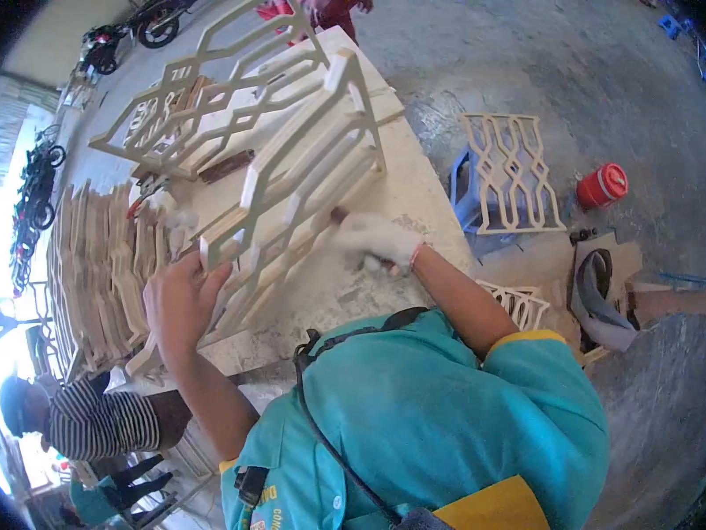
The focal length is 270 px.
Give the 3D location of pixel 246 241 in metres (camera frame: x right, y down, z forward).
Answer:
(-0.115, -0.026, 0.278)

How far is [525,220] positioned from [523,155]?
243 millimetres

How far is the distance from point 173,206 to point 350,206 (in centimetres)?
48.8

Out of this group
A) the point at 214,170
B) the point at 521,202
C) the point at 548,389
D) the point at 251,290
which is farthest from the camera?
the point at 521,202

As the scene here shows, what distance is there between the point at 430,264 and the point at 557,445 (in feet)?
0.937

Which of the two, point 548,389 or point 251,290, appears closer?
point 548,389

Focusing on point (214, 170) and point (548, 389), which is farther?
point (214, 170)

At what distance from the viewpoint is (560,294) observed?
3.255 feet

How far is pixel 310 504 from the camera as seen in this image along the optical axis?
142 mm

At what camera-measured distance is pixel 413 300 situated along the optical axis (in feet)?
1.608

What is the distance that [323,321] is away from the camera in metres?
0.524

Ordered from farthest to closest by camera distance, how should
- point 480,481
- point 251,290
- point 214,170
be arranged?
point 214,170 > point 251,290 > point 480,481

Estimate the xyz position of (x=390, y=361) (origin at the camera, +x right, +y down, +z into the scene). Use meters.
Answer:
(0.037, 0.097, 0.261)

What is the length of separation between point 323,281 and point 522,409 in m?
0.425

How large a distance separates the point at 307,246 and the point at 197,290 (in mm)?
252

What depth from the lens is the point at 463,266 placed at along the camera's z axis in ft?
1.537

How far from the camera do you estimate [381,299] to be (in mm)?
499

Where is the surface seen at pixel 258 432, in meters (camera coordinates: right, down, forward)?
(-0.101, 0.173, 0.231)

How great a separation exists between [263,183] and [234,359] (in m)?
0.497

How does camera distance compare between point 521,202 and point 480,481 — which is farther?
point 521,202

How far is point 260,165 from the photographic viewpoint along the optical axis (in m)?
0.213

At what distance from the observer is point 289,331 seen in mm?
541

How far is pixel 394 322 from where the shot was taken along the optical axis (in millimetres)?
374
